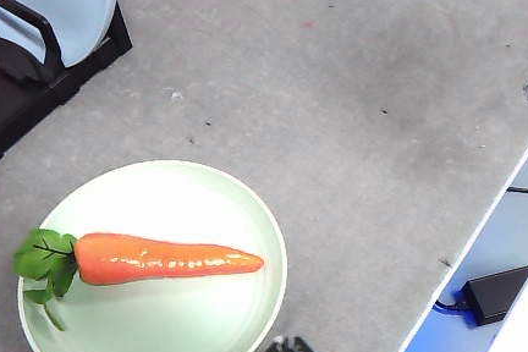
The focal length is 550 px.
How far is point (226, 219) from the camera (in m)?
0.46
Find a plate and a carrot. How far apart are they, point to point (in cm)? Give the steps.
Plate: at (142, 341), depth ~ 42.2 cm
Carrot: at (110, 258), depth ~ 41.5 cm
Offset across the image ~ 6.7 cm
Depth offset = 42.2 - 41.5 = 0.7 cm
Straight-line distance = sqrt(offset across the image**2 + depth offset**2) = sqrt(6.7**2 + 0.7**2) = 6.7 cm
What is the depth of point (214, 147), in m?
0.51
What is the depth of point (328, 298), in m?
0.44
